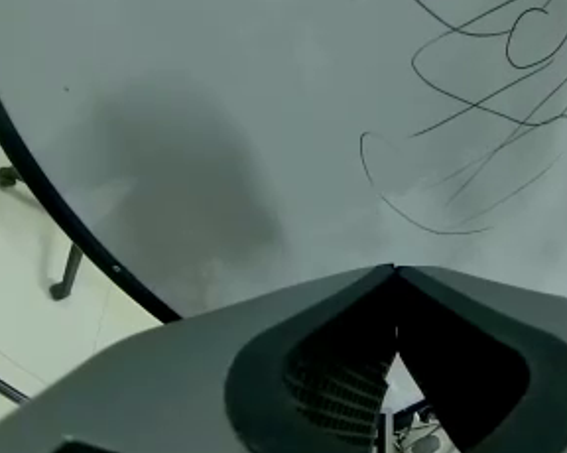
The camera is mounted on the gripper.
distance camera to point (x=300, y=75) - 16.0 cm
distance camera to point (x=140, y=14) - 13.4 cm
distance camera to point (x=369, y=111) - 17.7 cm
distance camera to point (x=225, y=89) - 16.2 cm
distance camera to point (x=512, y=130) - 19.7 cm
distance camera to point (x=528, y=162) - 22.4 cm
